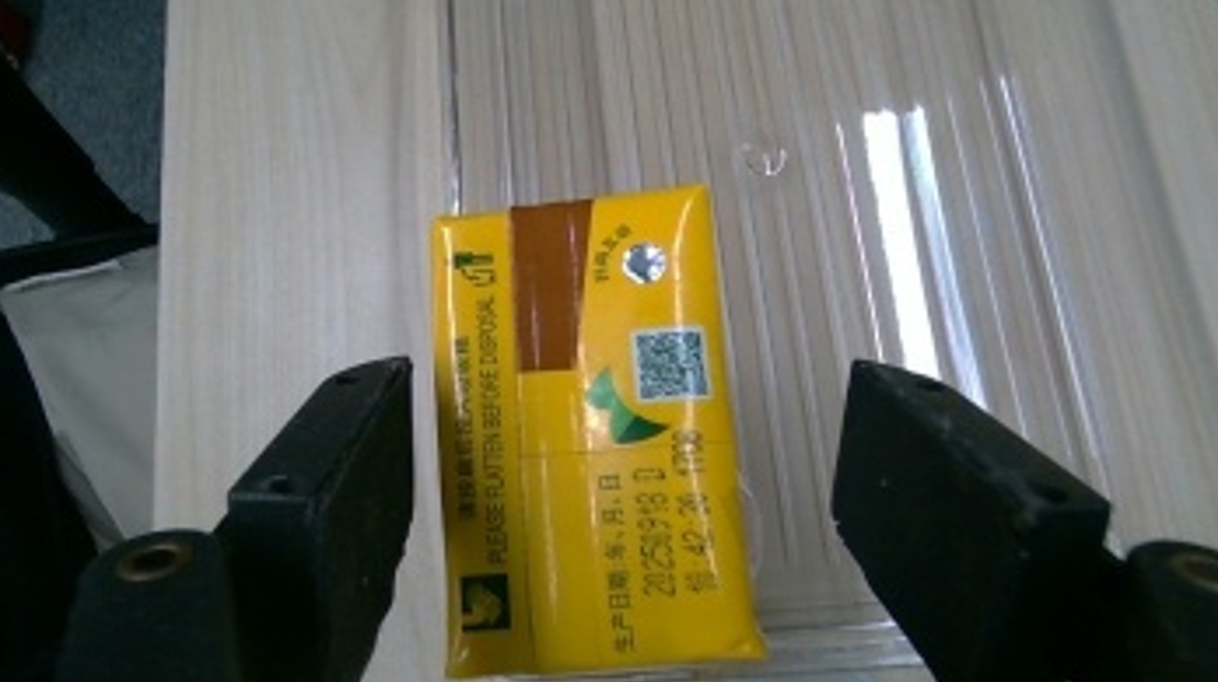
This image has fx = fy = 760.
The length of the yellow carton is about 6.1 centimeters.
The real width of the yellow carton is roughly 3.8 centimeters.
